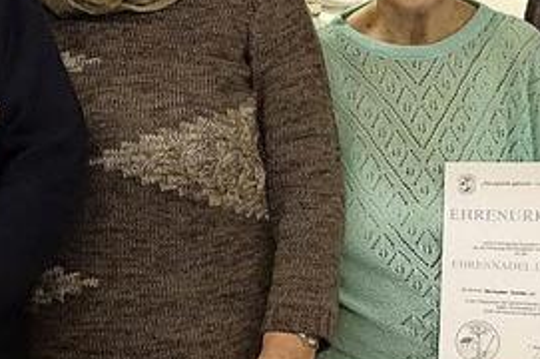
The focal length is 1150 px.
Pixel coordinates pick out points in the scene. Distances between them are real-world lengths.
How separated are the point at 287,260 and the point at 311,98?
0.20m

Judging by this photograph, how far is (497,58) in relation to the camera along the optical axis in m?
1.52

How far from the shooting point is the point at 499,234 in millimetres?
1444

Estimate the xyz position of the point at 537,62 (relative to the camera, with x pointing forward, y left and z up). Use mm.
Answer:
(1528, -341, 151)

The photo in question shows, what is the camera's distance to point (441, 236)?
147 cm

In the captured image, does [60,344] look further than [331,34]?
No

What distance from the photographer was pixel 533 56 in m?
1.53

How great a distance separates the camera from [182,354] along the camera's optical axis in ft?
4.43

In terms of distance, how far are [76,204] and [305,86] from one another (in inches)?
13.2

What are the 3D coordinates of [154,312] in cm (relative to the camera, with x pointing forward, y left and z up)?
(135, 13, -15)

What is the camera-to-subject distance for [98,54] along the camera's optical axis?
4.46ft

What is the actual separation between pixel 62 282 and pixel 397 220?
0.43 meters

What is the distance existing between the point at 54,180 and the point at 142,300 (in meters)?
0.24

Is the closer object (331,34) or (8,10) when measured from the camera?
(8,10)

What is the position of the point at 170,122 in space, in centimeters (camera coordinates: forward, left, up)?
(135, 12, 7)

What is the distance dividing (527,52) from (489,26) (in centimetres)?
6

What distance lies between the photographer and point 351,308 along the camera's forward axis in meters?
1.51

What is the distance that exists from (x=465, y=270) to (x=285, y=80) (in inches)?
12.5

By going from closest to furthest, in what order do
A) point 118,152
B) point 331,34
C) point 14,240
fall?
point 14,240 < point 118,152 < point 331,34

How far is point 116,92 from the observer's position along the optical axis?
53.0 inches

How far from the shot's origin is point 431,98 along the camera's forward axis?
4.94 feet

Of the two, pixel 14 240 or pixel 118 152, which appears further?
pixel 118 152

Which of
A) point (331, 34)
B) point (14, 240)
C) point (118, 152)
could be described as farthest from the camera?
point (331, 34)
